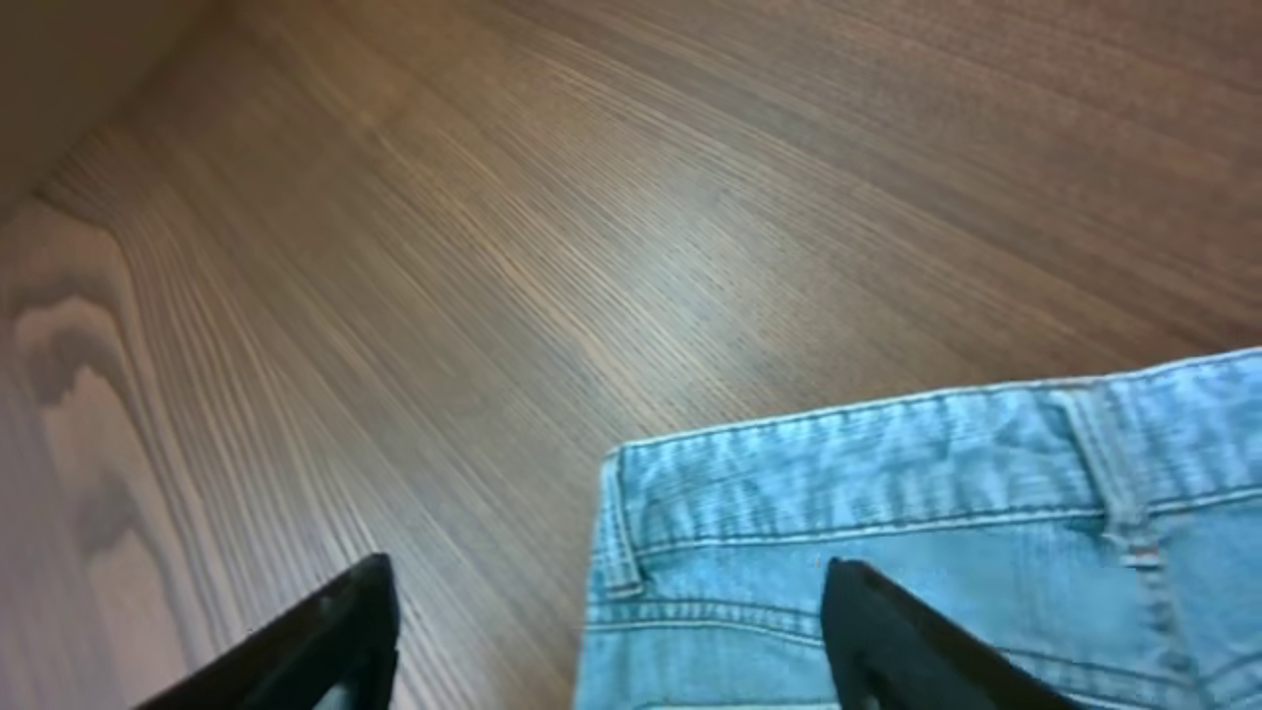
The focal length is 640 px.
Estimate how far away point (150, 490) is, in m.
0.338
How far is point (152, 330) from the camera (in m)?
0.381
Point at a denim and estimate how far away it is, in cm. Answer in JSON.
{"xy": [1050, 501], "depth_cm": 17.2}
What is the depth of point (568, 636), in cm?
23.9
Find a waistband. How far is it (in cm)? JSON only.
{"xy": [992, 454], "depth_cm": 17.9}
